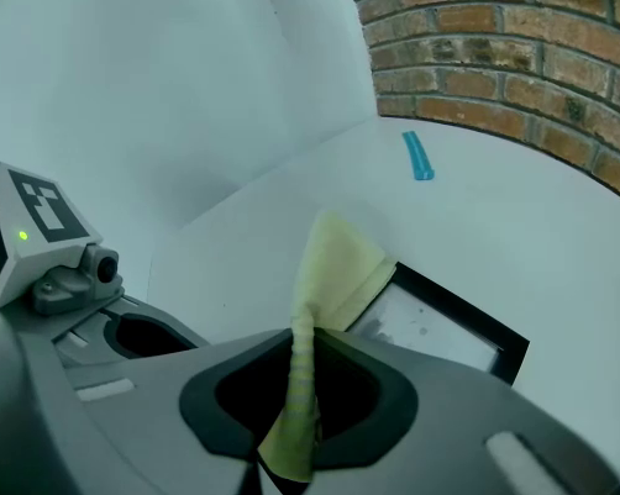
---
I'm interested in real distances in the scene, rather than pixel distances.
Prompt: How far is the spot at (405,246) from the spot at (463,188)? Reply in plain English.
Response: The straight-line distance between the spot at (405,246) and the spot at (463,188) is 0.114 m.

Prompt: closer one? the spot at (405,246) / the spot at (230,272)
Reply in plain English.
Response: The spot at (405,246) and the spot at (230,272) differ in depth, and the closer of them is the spot at (405,246).

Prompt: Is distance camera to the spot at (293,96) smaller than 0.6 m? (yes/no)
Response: Yes.

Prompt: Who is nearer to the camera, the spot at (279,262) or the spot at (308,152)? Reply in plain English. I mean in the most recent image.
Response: Between the spot at (279,262) and the spot at (308,152), the one closer to the camera is the spot at (279,262).

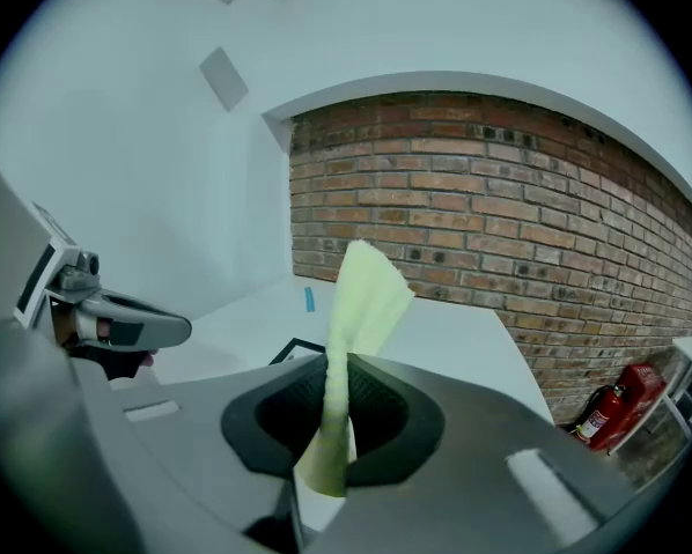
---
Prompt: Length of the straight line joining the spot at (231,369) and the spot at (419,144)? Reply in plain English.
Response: The real-world distance between the spot at (231,369) and the spot at (419,144) is approximately 0.757 m.

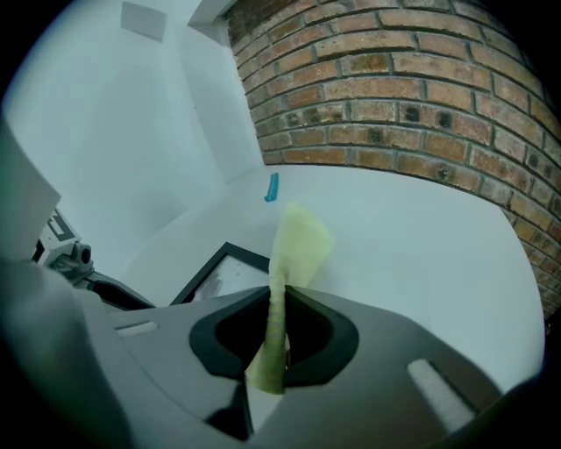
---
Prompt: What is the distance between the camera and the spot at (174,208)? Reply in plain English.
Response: Relative to the camera, the spot at (174,208) sits at a depth of 0.349 m.

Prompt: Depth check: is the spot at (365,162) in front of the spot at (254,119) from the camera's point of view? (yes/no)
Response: Yes.

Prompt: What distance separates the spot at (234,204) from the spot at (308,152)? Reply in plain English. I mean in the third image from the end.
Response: Measured in 3D, the distance from the spot at (234,204) to the spot at (308,152) is 0.187 m.

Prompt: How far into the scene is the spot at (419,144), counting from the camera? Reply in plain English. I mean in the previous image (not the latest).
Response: The distance between the lens and the spot at (419,144) is 0.442 m.

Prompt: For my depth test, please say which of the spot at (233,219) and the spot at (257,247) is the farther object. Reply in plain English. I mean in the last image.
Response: Between the spot at (233,219) and the spot at (257,247), the greater distance from the camera belongs to the spot at (233,219).

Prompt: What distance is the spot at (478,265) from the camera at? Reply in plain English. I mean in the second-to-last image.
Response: The camera is separated from the spot at (478,265) by 0.480 m.

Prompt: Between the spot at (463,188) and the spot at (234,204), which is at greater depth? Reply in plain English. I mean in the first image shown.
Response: Of the spot at (463,188) and the spot at (234,204), the one with the larger depth is the spot at (234,204).

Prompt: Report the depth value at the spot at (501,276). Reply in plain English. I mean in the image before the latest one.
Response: The z-distance from the camera to the spot at (501,276) is 0.456 m.

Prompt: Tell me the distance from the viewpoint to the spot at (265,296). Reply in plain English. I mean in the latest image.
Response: The spot at (265,296) appears at a camera distance of 0.092 m.

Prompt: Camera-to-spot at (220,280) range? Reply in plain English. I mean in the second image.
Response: The depth of the spot at (220,280) is 0.469 m.

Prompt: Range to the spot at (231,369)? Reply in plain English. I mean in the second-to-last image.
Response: From where the picture was taken, the spot at (231,369) is about 0.260 m away.

